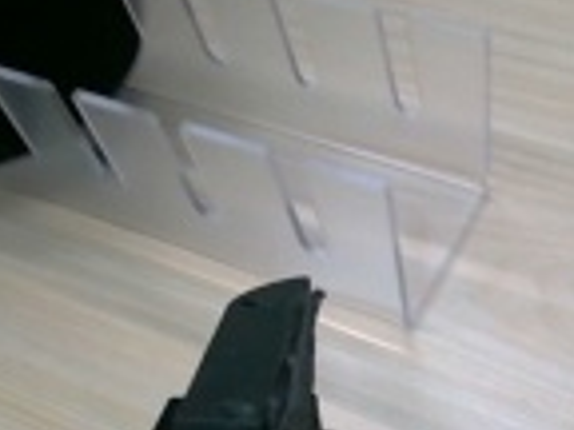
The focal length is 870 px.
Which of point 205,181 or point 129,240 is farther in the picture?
point 129,240

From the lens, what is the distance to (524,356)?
256mm

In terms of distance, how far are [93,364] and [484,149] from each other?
0.490 feet

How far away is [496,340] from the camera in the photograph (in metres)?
0.261

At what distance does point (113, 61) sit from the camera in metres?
0.335

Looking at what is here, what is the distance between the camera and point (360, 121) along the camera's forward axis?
0.323 meters

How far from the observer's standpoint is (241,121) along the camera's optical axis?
1.139 feet

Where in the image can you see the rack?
[277,149]

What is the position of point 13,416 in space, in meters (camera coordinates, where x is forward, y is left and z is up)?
(0.277, 0.085, -0.063)

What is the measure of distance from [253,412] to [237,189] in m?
0.186

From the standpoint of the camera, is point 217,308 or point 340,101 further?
point 340,101

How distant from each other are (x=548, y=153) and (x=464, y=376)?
97 millimetres

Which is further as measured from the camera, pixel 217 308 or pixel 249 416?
pixel 217 308

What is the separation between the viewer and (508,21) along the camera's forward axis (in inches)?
14.03

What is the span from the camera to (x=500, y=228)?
0.288 meters

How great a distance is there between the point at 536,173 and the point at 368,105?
0.065m

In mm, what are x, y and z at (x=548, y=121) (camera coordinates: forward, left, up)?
(316, -97, 35)

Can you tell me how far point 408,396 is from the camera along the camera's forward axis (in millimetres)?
255
